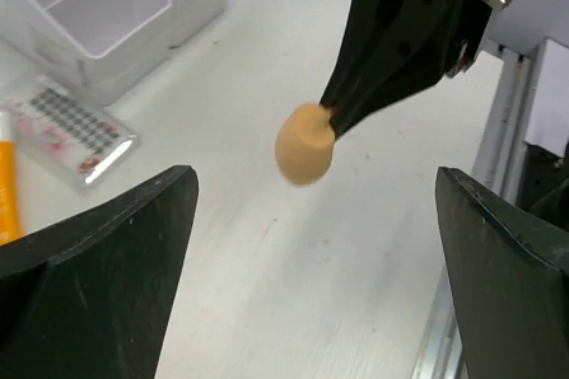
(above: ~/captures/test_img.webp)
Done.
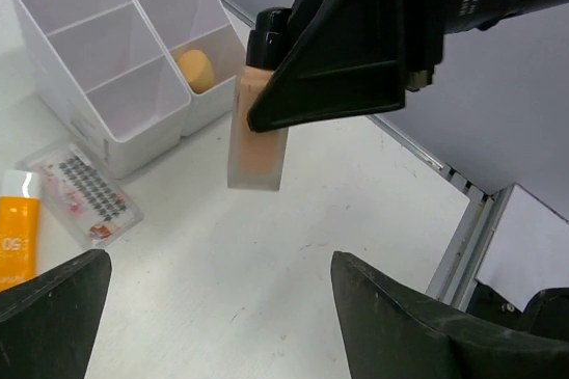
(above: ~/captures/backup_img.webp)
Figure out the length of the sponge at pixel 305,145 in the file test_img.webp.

4.6 centimetres

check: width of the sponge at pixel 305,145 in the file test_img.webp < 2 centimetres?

nope

